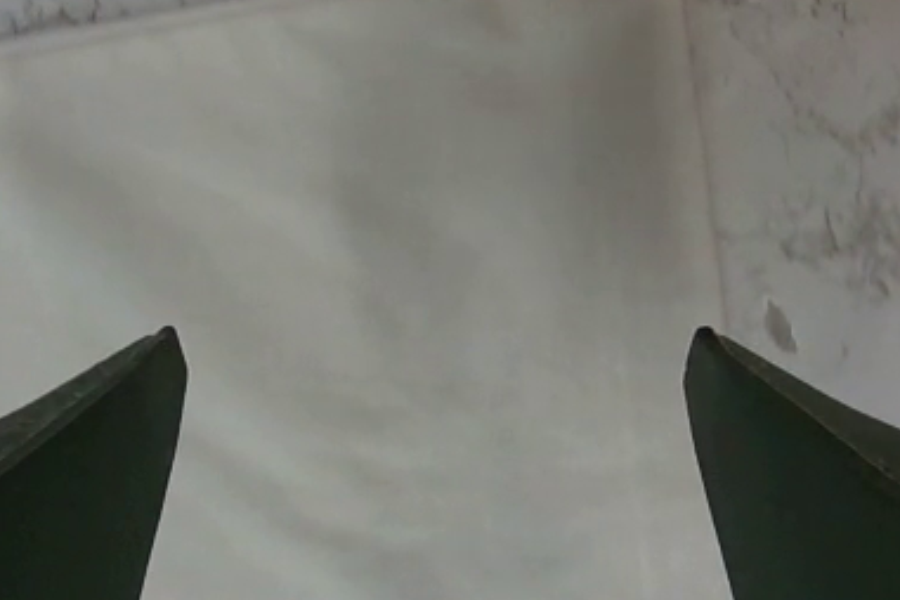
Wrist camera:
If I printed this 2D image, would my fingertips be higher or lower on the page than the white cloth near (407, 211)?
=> In the 2D image, the fingertips appear lower than the white cloth near (407, 211).
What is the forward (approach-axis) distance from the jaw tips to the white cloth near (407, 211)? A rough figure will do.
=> The white cloth near (407, 211): 6 cm.
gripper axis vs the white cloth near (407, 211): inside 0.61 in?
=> No.
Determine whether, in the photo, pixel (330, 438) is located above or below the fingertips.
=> Pixel (330, 438) appears below the fingertips in the photo.
